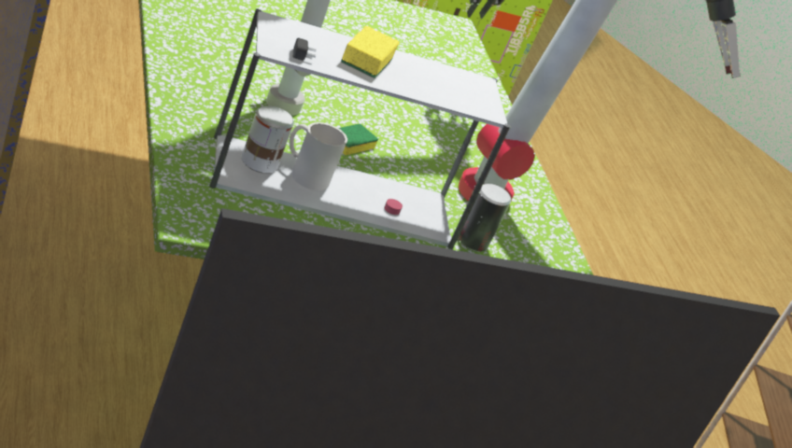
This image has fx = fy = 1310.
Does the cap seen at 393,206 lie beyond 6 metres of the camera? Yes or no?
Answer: no
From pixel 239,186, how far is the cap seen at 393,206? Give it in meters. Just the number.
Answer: 0.31
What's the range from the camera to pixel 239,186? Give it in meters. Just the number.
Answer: 2.42
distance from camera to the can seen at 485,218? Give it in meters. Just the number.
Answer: 2.49
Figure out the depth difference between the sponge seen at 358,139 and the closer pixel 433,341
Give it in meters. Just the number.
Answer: 0.72
